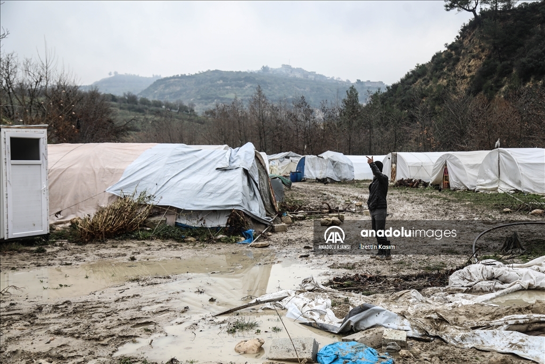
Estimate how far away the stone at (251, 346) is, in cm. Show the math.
Opposite edges: (235, 345), (261, 345)
Actual span ≈ 28.1 cm
Apparent span = 261 - 235 = 26 px
Focal length ≈ 400 px
Depth = focal length · actual span / apparent span = 400 · 28.1 / 26 = 432.3 cm
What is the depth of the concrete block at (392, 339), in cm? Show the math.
Opposite edges: (381, 341), (406, 341)
Actual span ≈ 25.5 cm
Apparent span = 406 - 381 = 25 px
Depth = focal length · actual span / apparent span = 400 · 25.5 / 25 = 408.0 cm
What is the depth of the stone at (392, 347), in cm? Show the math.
Opposite edges: (382, 347), (400, 347)
Actual span ≈ 18.7 cm
Apparent span = 400 - 382 = 18 px
Depth = focal length · actual span / apparent span = 400 · 18.7 / 18 = 415.6 cm
